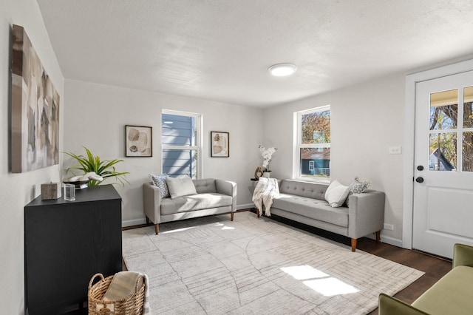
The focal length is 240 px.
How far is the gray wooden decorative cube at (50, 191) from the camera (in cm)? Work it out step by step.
Edge pixels: (40, 191), (61, 191)
Physical size ≈ 14.7 cm
Size in the image = 61 − 40 = 21 px
Distance = focal length × physical size ÷ size in the image = 240 × 14.7 ÷ 21 = 168.0 cm
